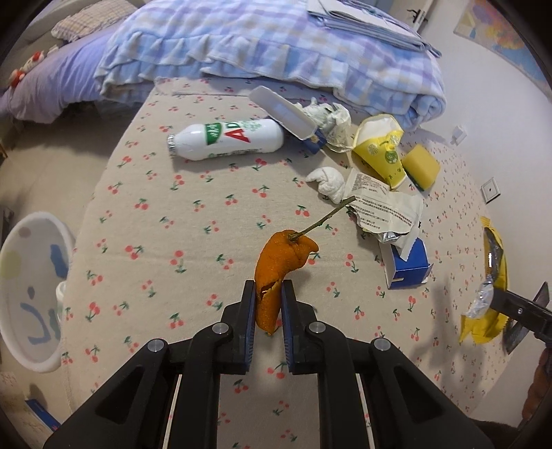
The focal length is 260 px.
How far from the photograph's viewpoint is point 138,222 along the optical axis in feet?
0.538

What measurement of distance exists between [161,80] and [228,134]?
221 millimetres

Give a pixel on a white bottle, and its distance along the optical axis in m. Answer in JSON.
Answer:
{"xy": [227, 139], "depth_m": 0.186}

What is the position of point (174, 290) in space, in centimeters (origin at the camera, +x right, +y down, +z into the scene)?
(-7.3, 4.4, 14.8)

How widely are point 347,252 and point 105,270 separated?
22.2 centimetres

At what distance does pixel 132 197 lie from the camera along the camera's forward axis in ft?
0.566

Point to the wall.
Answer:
[500, 121]

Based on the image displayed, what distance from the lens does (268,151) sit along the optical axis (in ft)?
0.707

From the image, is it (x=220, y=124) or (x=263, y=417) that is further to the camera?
(x=220, y=124)

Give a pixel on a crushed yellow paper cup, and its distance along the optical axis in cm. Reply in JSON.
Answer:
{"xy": [381, 152], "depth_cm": 21.0}

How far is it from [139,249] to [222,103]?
227mm

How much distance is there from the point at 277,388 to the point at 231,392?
0.115ft

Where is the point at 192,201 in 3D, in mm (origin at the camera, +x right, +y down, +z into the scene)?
(-70, -29, 184)

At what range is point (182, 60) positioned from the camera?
242mm

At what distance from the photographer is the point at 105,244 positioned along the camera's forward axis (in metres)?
0.148

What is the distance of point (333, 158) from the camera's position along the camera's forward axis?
25.1cm

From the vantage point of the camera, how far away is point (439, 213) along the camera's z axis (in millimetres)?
261

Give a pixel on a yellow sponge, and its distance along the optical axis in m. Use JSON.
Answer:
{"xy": [420, 165], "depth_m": 0.248}

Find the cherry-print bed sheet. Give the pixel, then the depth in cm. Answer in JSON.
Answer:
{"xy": [172, 207], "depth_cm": 17.7}

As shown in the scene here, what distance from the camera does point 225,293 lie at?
0.157m

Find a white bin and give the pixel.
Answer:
(31,294)

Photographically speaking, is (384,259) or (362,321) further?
(384,259)

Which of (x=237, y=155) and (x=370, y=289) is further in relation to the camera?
(x=237, y=155)
